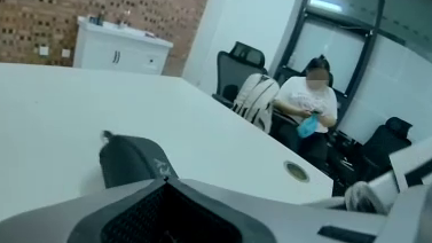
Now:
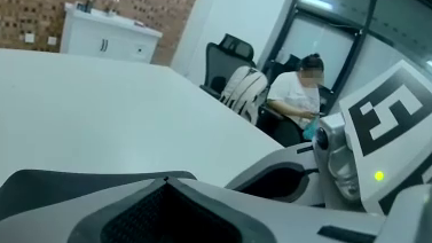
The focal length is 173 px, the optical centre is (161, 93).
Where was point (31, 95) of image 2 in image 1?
[54, 110]
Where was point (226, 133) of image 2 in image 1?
[240, 143]
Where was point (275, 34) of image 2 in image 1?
[286, 40]
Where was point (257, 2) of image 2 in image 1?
[266, 9]
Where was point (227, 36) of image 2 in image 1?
[237, 43]
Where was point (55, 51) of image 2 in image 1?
[68, 64]
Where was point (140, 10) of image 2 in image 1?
[150, 21]
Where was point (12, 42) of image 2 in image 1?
[26, 56]
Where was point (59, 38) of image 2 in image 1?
[72, 50]
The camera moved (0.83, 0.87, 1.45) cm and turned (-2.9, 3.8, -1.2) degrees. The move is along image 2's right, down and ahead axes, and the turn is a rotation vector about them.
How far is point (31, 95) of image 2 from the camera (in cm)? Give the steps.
In image 1: (54, 110)
Lens distortion: too large to triangulate
Depth by eye ≈ 23.8 cm
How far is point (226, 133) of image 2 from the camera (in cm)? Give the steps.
In image 1: (240, 143)
Lens distortion: too large to triangulate
Depth by eye ≈ 34.6 cm
